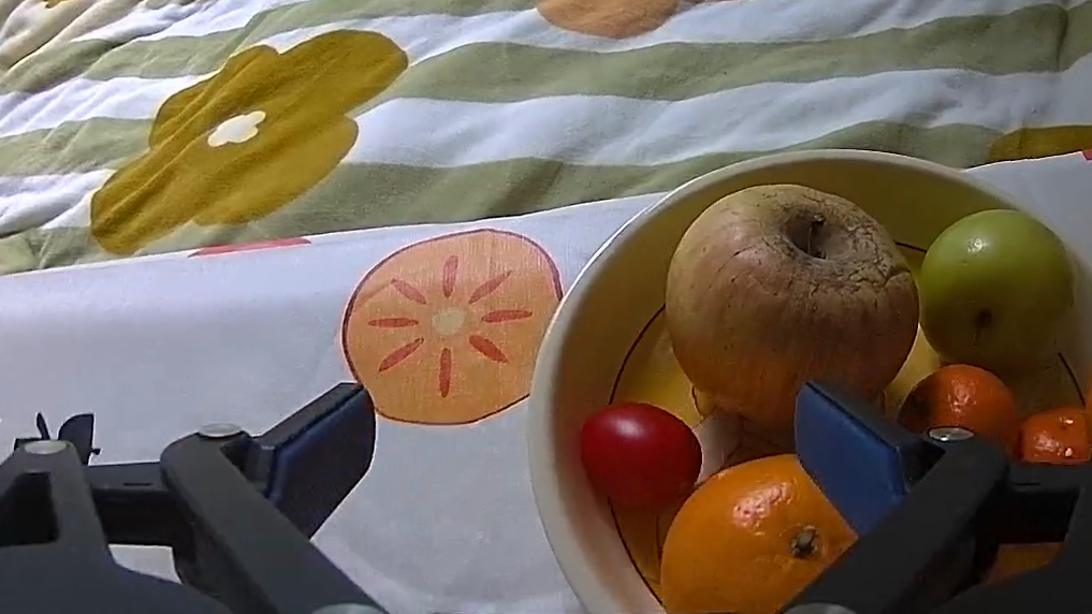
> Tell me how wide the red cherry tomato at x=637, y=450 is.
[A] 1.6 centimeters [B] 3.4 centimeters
[B]
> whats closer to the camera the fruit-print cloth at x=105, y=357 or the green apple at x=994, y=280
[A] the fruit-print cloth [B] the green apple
[B]
